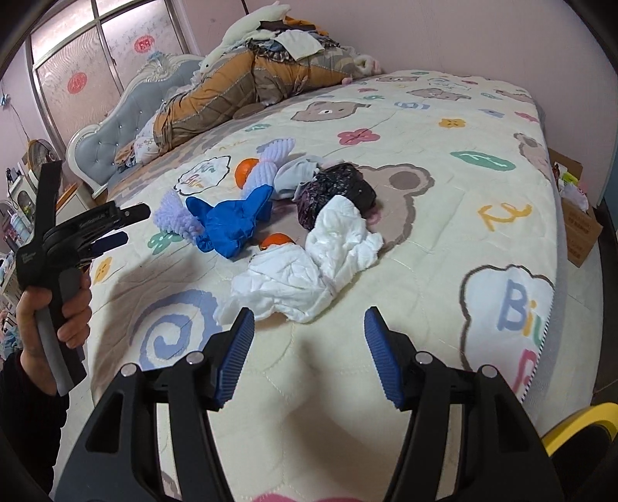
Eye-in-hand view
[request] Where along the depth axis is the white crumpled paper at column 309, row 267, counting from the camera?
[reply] 16.2 cm.
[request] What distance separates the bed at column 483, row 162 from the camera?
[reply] 26.0 cm.
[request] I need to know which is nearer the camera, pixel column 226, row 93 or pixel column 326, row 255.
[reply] Pixel column 326, row 255.
